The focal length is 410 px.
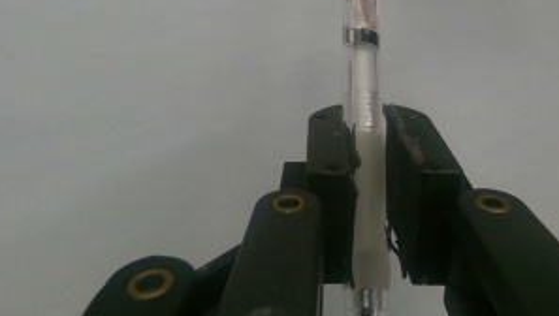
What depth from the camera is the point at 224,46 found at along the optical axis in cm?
19.1

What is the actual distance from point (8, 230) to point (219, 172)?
0.07m

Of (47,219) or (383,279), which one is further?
(47,219)

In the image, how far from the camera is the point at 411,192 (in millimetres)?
82

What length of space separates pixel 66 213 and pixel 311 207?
0.11 m

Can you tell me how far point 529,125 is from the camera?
18.7 cm

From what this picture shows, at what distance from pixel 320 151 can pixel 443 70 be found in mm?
140

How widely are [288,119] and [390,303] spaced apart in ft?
0.27

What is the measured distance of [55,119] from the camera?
0.541 feet

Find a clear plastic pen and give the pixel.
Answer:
(362, 68)

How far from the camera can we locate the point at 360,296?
8.3cm

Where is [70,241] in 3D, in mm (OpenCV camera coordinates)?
(-68, 27, 144)

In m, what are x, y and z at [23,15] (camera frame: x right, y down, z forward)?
(-0.112, -0.063, 0.188)

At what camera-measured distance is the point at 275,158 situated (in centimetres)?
16.5

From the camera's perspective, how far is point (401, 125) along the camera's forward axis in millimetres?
94

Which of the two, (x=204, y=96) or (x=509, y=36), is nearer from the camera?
(x=204, y=96)

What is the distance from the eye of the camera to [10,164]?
0.507 feet
